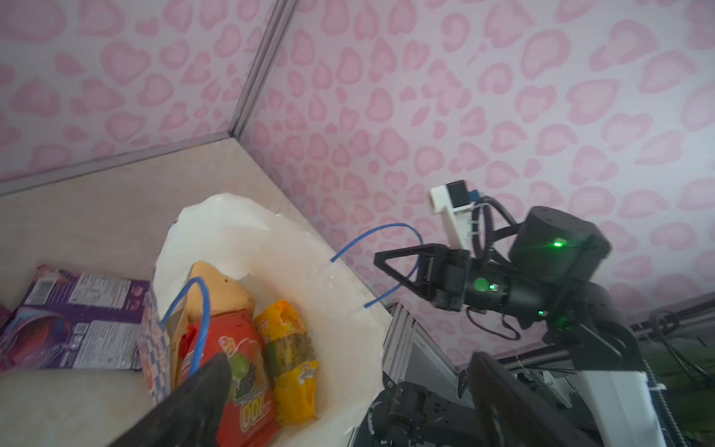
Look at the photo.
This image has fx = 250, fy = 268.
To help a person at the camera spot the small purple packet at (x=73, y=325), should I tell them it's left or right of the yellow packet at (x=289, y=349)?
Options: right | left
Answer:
left
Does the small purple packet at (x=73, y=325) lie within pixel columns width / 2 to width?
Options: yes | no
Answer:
no
